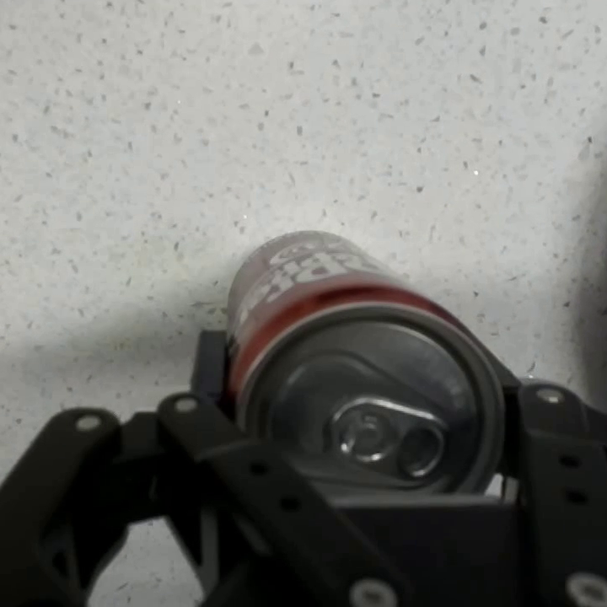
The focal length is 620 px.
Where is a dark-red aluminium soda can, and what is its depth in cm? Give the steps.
Location: (366, 386)
Endpoints: (333, 456), (400, 281)
Size in pixels = sqrt((400 - 333)^2 + (456 - 281)^2) = 187 px
Real size ≈ 4.1 cm
Distance from the camera = focal length * real size / size in pixels = 620 * 4.1 / 187 = 13.6 cm
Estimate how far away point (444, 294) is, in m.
0.218
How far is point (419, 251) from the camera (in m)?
0.216
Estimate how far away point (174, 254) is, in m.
0.226
